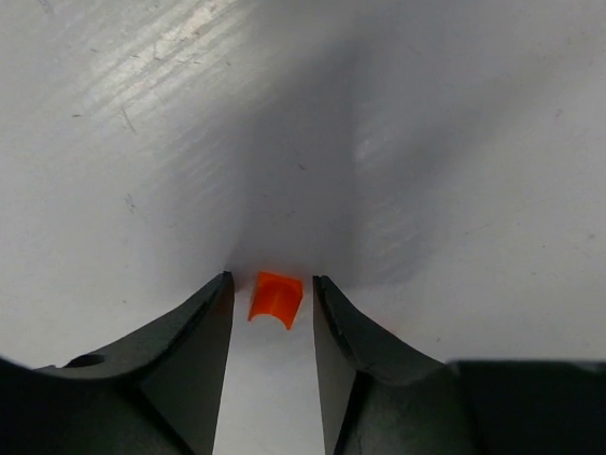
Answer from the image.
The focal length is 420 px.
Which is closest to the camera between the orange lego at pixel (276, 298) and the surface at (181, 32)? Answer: In the depth comparison of the orange lego at pixel (276, 298) and the surface at (181, 32), the closer one is the surface at (181, 32).
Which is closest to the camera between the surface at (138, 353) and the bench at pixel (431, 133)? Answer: In the depth comparison of the surface at (138, 353) and the bench at pixel (431, 133), the closer one is the surface at (138, 353).
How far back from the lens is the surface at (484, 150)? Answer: The camera is separated from the surface at (484, 150) by 13cm.
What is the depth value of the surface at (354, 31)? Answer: Looking through the camera, the surface at (354, 31) is about 12cm away.
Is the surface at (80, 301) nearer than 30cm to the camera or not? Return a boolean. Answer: true
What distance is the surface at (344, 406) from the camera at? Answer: From where the picture was taken, the surface at (344, 406) is about 6cm away.
